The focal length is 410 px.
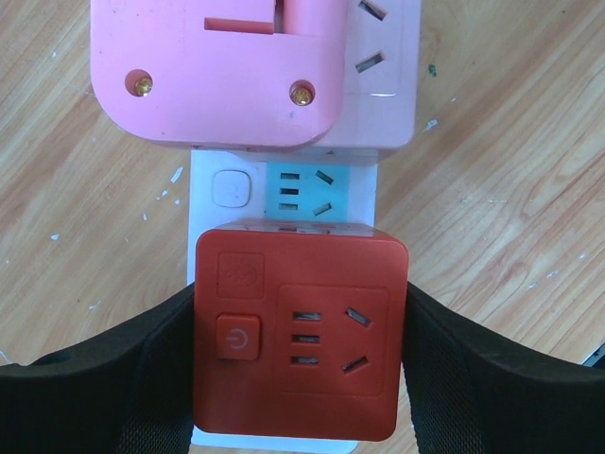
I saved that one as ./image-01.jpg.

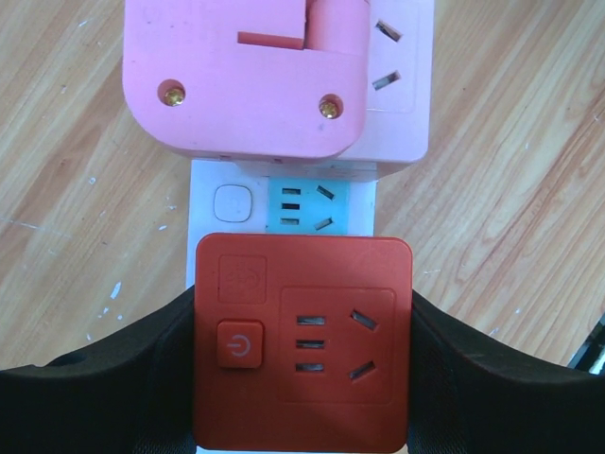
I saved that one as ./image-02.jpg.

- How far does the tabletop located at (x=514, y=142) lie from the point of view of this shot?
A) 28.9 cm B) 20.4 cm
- B)
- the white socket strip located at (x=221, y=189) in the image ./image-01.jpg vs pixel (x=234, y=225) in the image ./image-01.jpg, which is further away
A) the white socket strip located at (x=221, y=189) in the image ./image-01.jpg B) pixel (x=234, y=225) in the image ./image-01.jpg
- A)
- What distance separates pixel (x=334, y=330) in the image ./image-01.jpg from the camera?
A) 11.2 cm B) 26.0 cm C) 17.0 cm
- A)
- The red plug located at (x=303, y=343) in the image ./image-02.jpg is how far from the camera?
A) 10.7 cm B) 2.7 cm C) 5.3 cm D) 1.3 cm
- A)
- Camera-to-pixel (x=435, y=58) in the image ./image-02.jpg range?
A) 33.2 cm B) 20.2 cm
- B)
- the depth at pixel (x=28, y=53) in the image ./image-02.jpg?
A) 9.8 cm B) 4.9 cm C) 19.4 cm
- C)
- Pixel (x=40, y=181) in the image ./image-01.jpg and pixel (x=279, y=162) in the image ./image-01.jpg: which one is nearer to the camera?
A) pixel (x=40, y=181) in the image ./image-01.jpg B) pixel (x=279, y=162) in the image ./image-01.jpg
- B)
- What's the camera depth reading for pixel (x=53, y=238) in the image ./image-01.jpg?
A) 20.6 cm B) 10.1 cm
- A)
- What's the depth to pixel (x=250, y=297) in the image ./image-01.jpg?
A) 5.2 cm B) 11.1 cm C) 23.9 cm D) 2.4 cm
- B)
